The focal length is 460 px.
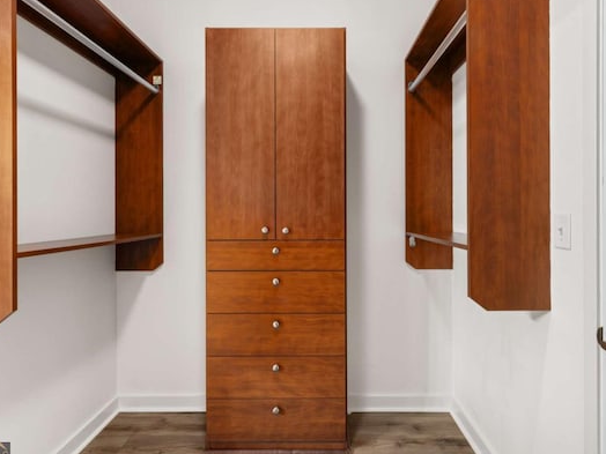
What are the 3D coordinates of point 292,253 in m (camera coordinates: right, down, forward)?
(-0.05, 0.13, 2.17)

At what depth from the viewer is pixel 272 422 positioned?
2.17 metres

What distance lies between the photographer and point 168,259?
261 centimetres

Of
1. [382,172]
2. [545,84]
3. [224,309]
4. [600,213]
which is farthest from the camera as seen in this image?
[382,172]

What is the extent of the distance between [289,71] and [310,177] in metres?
0.51

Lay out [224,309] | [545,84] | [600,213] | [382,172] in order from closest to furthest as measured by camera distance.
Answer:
[600,213]
[545,84]
[224,309]
[382,172]

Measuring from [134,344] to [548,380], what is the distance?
2098 millimetres

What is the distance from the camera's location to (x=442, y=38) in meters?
2.21

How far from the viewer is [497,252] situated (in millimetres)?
1430

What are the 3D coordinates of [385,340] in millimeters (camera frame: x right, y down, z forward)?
(469, 643, 2612)

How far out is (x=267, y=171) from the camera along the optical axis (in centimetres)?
215

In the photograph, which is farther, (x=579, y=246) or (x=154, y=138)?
(x=154, y=138)

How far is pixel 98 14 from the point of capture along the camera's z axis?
1.88 meters

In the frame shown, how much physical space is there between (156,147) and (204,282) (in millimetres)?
796

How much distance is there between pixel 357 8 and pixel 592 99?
1.67m

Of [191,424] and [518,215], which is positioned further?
[191,424]

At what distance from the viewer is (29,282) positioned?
1799mm

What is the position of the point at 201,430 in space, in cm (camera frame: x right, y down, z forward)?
(-52, 105, 240)

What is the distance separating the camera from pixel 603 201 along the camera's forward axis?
1.20 meters

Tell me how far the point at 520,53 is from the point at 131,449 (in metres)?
2.33

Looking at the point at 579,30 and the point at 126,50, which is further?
the point at 126,50

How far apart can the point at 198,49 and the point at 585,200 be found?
2.12 meters

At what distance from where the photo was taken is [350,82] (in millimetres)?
2576
